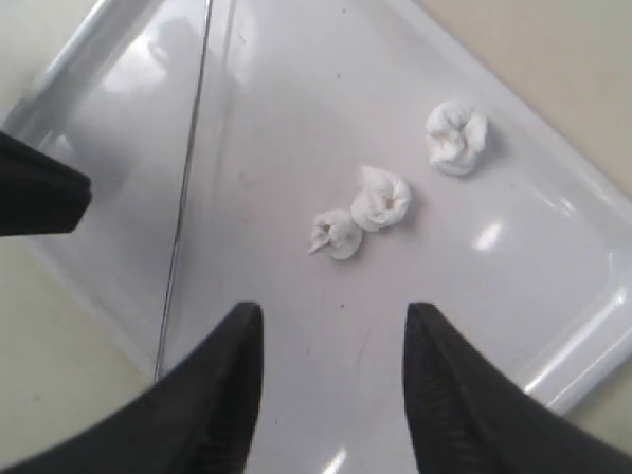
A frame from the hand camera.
vertical offset, wrist-cam image, gripper line to the skewer near (188, 161)
Answer in cm. Number only. Use signs: + is down.
-0.6
From the fingertips, how far forward (along the gripper axis) is the skewer near (188, 161), in cm? Number only.
12.7
I need to line up with the skewer near (188, 161). How far sideways, in cm? Number only. Use signs: + is right.
-6.5
